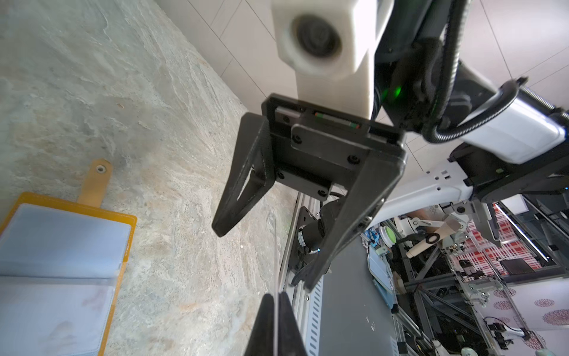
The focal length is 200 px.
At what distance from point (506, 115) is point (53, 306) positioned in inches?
19.02

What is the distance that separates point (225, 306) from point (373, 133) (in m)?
0.30

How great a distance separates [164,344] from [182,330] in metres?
0.02

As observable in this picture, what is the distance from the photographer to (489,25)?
0.46 meters

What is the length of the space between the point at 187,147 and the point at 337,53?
0.37 metres

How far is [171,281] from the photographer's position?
10.65 inches

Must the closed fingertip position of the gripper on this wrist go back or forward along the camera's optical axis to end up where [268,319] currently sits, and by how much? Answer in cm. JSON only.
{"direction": "back", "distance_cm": 2.0}

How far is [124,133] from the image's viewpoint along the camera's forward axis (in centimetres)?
31.5

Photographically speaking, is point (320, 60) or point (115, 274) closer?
point (320, 60)

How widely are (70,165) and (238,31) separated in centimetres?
54.8

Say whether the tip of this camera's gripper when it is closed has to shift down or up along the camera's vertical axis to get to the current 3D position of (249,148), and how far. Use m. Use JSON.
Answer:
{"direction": "up", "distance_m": 0.076}

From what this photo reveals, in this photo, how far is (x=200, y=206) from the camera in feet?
1.16

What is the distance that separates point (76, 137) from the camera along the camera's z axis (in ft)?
0.87

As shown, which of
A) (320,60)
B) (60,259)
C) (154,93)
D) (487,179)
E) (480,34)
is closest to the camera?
(320,60)

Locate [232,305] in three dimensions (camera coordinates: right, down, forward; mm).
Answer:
(-65, 172, 316)

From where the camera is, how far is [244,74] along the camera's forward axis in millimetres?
647

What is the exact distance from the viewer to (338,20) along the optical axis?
0.221 ft

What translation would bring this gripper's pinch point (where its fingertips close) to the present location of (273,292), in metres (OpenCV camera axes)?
(-0.001, 0.133, 0.288)

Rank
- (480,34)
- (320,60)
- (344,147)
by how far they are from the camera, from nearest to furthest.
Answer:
(320,60)
(344,147)
(480,34)

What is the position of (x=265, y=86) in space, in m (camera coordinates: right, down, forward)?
(-0.030, -0.316, 0.653)

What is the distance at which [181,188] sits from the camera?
0.34 metres

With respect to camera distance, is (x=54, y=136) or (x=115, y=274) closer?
(x=115, y=274)

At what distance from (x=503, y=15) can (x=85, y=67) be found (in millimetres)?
847

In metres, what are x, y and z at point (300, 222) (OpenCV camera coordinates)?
(0.070, 0.083, 0.528)

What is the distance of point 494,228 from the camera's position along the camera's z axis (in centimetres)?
58.0

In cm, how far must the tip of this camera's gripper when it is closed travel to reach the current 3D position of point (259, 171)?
9.4
